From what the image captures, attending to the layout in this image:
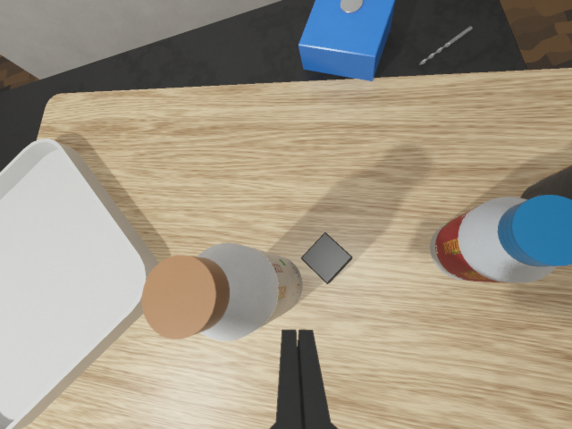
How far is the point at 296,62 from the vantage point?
0.938ft

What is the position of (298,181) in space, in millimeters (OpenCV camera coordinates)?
(11, -29, 258)

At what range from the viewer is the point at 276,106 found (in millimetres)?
278

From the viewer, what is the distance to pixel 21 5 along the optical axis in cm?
49.8

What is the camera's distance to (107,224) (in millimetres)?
287

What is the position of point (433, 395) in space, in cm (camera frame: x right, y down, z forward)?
(10.4, 12.7, 20.6)

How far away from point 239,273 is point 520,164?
0.230 m

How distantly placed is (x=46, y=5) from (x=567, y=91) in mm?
738

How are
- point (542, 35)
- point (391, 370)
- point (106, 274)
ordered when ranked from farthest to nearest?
point (542, 35) → point (106, 274) → point (391, 370)

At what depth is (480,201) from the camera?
225 mm

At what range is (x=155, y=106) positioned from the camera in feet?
1.010

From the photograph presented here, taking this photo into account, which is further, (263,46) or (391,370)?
(263,46)

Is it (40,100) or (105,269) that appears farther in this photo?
(40,100)

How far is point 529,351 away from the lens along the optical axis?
199mm

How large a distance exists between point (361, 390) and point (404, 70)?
0.875 ft

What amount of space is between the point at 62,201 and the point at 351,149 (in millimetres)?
297

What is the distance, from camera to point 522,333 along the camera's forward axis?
0.202m
